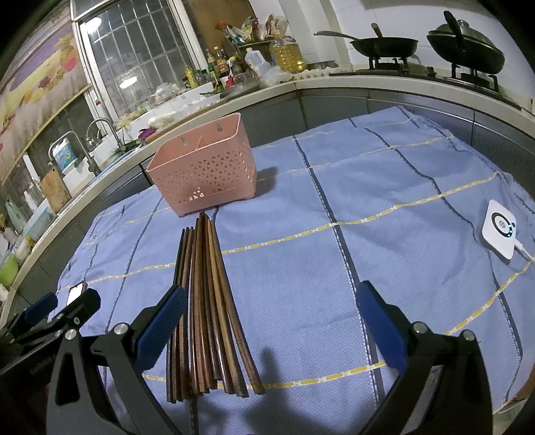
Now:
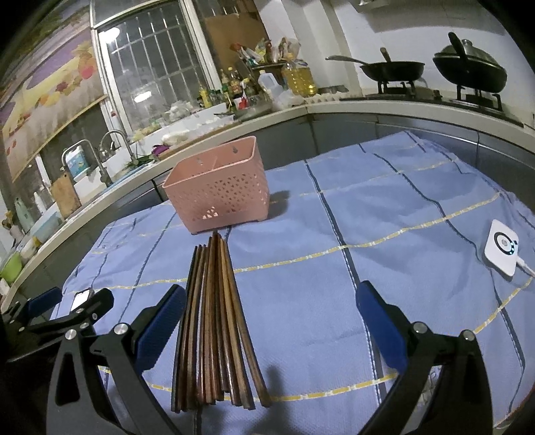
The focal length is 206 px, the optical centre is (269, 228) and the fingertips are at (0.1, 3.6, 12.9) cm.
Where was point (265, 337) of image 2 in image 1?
[254, 322]
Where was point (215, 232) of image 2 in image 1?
[202, 212]
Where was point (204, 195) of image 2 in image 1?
[189, 176]
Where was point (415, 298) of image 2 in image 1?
[410, 282]
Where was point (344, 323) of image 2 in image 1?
[336, 305]
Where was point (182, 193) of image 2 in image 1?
[168, 176]
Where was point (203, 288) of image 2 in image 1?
[191, 272]
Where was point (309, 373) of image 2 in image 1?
[301, 358]
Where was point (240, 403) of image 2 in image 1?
[233, 391]
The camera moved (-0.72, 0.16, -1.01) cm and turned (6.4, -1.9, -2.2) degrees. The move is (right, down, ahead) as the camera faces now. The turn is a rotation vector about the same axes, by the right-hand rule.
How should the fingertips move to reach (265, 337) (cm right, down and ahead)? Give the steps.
Same point in image 1: (254, 322)
Lens distortion: too large to triangulate
Depth by eye ~ 17.9 cm
Right of the camera ~ -0.4 cm
Down from the camera ~ 10.5 cm
Offset = (right, down, depth) - fingertips = (-0.4, 10.5, 17.9) - (0.1, 3.6, 12.9) = (-0.5, 6.9, 5.0) cm
Would closing now pinch that exact spot? no
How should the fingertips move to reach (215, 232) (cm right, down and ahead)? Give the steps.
Same point in image 1: (202, 212)
Lens distortion: small
With the camera's turn undone = (202, 212) rotated by (-6.4, 1.9, 2.2) degrees = (210, 233)
Parallax in x = 210 - 215 = -5 px, too small to triangulate
Depth by eye ~ 33.0 cm
Right of the camera ~ -9.0 cm
Down from the camera ~ 0.6 cm
Offset = (right, down, depth) - fingertips = (-9.0, 0.6, 33.0) - (0.1, 3.6, 12.9) = (-9.1, -3.0, 20.1) cm
Would closing now pinch that exact spot? no
